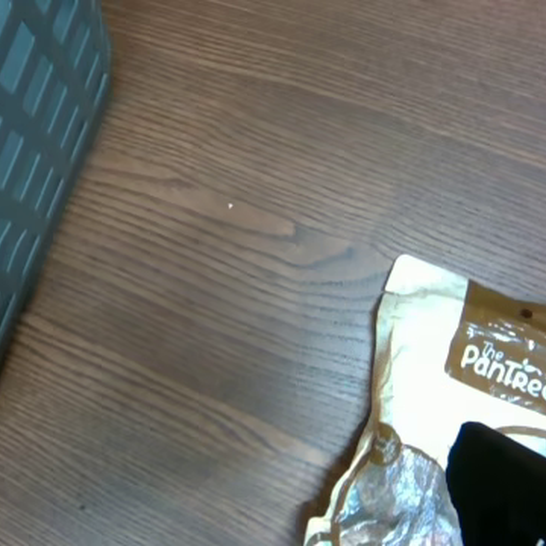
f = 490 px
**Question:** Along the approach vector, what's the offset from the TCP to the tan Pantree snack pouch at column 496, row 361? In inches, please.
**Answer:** Roughly 6.1 in.

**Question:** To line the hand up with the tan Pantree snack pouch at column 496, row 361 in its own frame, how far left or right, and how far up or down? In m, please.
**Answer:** 0.166 m right, 0.092 m down.

